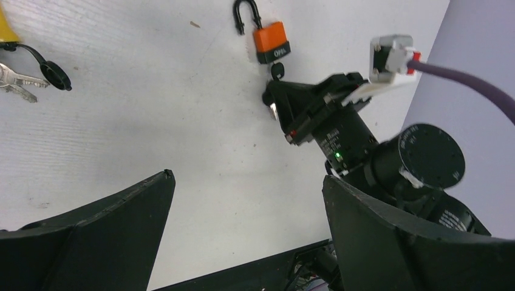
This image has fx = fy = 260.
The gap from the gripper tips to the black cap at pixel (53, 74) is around 17.5 cm.
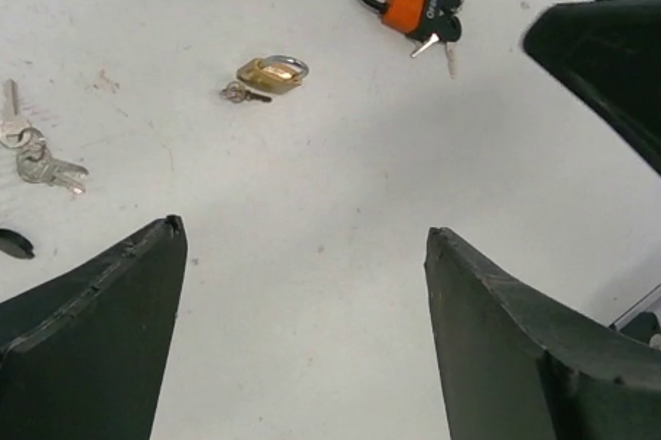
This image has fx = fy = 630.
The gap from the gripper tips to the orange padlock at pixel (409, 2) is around 39.3 cm.
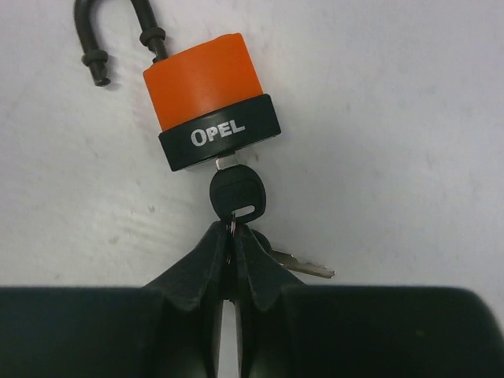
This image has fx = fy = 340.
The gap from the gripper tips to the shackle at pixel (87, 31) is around 10.0 cm.
